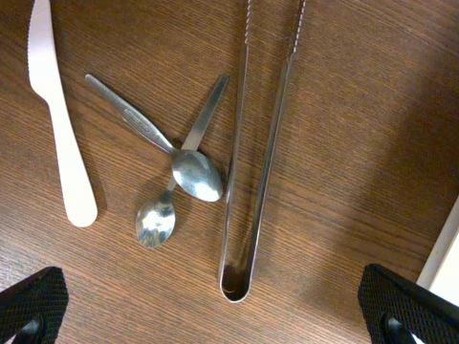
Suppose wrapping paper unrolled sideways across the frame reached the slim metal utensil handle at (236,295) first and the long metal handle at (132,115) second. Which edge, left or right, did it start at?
Right
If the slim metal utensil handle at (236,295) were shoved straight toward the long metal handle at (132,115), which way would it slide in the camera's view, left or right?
Left
